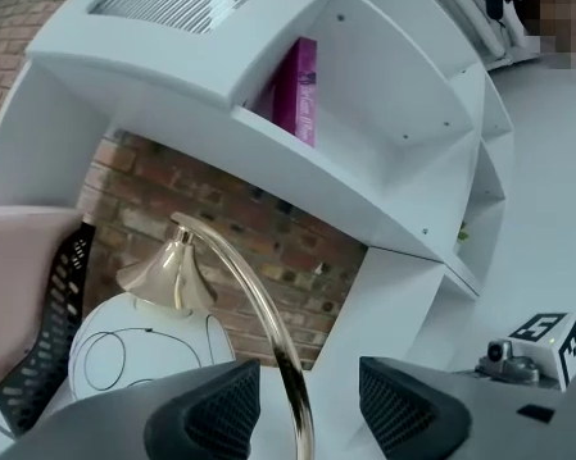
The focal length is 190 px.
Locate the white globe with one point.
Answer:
(137, 351)

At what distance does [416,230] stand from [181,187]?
497 millimetres

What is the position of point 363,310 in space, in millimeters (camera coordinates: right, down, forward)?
(184, 196, 419)

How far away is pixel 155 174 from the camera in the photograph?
0.425 metres

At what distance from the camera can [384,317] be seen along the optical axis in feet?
1.182

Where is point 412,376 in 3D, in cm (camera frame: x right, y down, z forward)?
(4.7, 5.4, 5.1)

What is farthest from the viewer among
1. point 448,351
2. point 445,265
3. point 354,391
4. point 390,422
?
point 448,351

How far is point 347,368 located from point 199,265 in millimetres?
449

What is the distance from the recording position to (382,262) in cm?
43.5

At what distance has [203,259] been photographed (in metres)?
0.470

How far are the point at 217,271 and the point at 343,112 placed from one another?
0.529 metres

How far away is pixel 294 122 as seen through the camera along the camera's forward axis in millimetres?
284

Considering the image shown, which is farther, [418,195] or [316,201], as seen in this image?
[418,195]

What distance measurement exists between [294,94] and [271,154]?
13.7 centimetres

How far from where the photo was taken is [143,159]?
413mm

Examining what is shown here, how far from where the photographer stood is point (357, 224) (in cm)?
36.7

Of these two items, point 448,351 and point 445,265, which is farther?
point 448,351

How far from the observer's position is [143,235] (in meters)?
0.422
